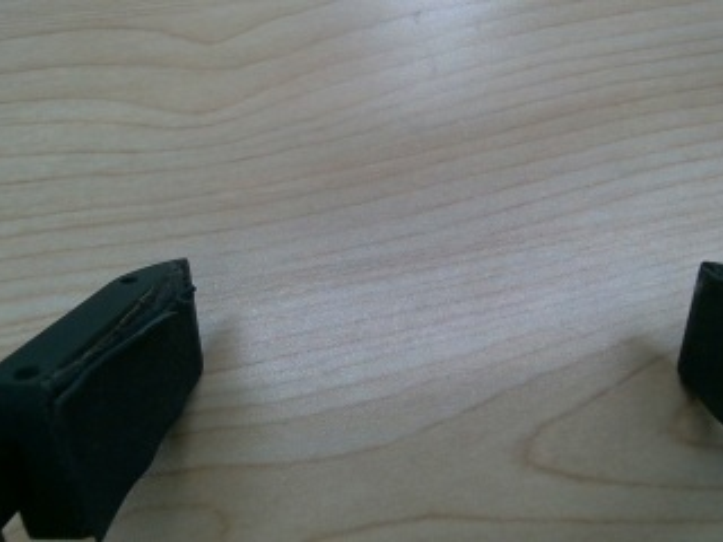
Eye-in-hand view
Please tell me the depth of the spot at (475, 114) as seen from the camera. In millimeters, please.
120 millimeters
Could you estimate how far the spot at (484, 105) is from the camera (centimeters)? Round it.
12 centimeters
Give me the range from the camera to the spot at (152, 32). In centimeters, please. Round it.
14 centimeters
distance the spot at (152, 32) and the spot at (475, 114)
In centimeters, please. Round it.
9 centimeters
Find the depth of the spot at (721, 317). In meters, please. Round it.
0.07 meters
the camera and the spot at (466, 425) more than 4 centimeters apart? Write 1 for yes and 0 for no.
1
